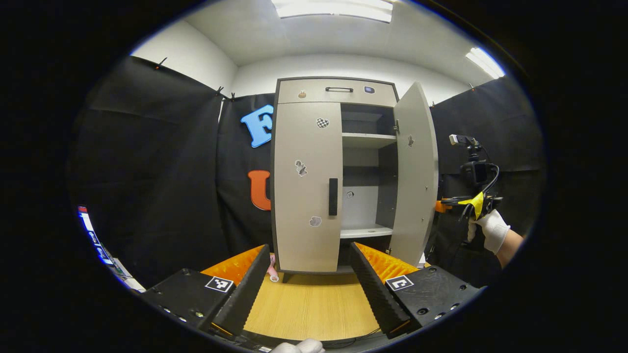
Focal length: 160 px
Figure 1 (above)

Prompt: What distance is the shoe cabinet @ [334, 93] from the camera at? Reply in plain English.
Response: That's 54.2 cm.

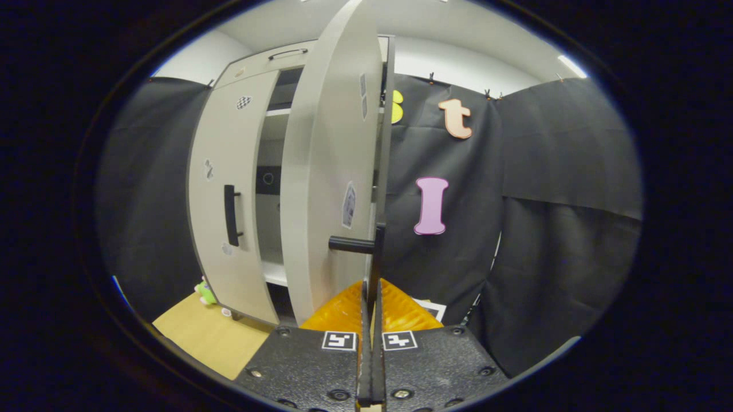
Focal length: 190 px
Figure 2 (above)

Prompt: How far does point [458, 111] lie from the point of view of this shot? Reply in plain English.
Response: 52.2 cm from the camera.

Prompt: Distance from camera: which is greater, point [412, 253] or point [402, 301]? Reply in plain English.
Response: I think point [412, 253].

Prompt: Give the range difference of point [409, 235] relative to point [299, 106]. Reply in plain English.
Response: It's 51.1 cm farther away.

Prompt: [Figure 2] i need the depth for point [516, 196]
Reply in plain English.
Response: Roughly 49.4 cm.

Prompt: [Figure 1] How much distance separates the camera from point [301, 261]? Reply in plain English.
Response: Looks like 57.4 cm.

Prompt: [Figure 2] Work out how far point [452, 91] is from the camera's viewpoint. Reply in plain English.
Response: The depth is 50.5 cm.

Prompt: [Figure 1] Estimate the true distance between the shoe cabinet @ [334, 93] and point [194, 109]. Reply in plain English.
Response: Close to 89.3 cm.

